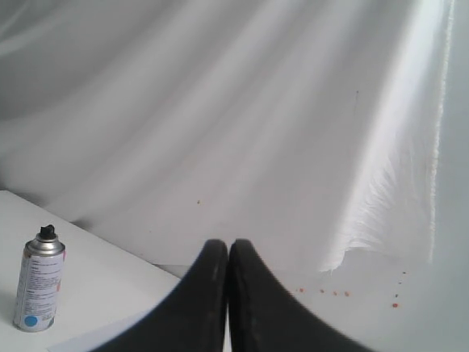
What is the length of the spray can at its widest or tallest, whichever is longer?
Somewhere around 6.7 inches.
